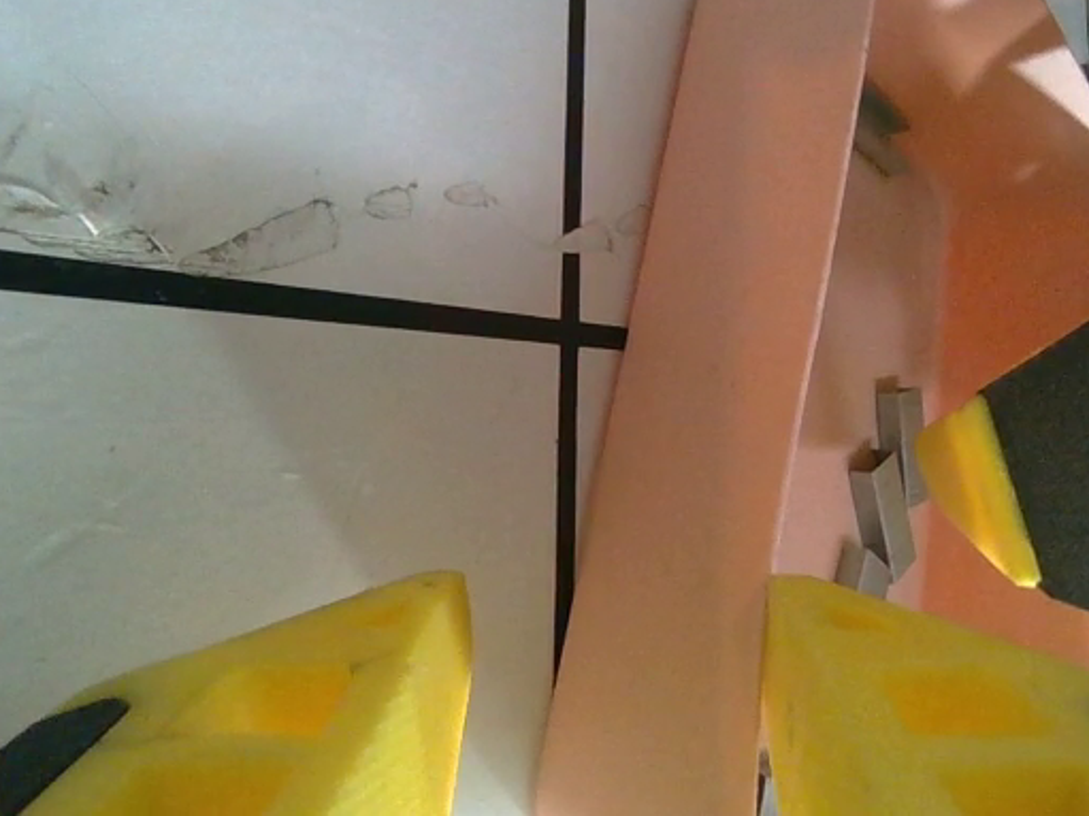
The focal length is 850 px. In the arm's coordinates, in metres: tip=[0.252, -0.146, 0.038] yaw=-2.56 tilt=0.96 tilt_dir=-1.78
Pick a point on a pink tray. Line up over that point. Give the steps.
Pink tray: pixel (710, 329)
Where the gripper would land: (451, 583)
Gap right in the image ≈ 0.027 m
Gap up in the image ≈ 0.035 m
Image right, in the arm's axes = (cos(yaw), sin(yaw)) = (cos(-2.56), sin(-2.56)) = (-0.836, -0.549)
Image up, in the arm's axes = (-sin(yaw), cos(yaw)) = (0.549, -0.836)
Move = gap right · image right + gap up · image up = 0.027 · (-0.836, -0.549) + 0.035 · (0.549, -0.836) = (-0.003, -0.044) m
Target = tip + move = (0.252, -0.146) + (-0.003, -0.044) = (0.249, -0.190) m
Distance to move = √((-0.003)² + (-0.044)²) = 0.044 m
Already lined up (within 0.02 m)? 0.044 ≥ 0.02, so no
